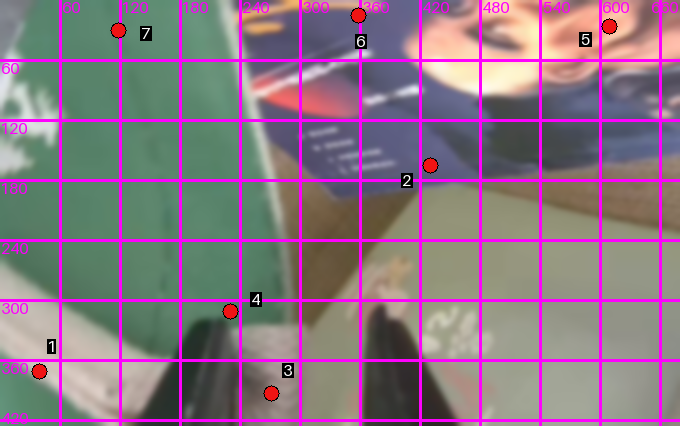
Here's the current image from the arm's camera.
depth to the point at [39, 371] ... 9.4 cm
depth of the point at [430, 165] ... 15.7 cm
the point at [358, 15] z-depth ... 10.4 cm
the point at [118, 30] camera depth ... 8.8 cm
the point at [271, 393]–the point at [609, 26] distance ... 7.5 cm
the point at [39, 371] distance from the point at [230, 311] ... 3.5 cm
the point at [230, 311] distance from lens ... 9.5 cm
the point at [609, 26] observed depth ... 9.2 cm
